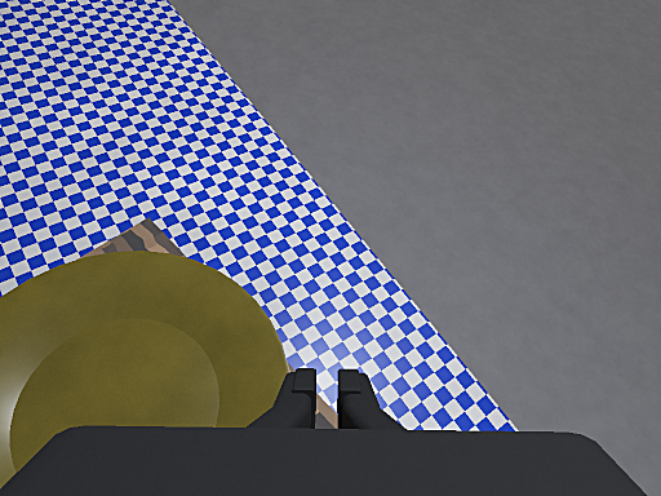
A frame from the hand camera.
Tell me the horizontal and vertical moves to align the end effector with pixel [23, 158].
Needs 24.7 cm left and 7.5 cm up to point at pixel [23, 158].
Identify the one nearer the gripper fingertips: the plate seen at [131, 350] or pixel [74, 190].
Nearer: the plate seen at [131, 350]
From where this photo was taken, how far away is pixel [242, 195]?
It's 39.4 cm away.
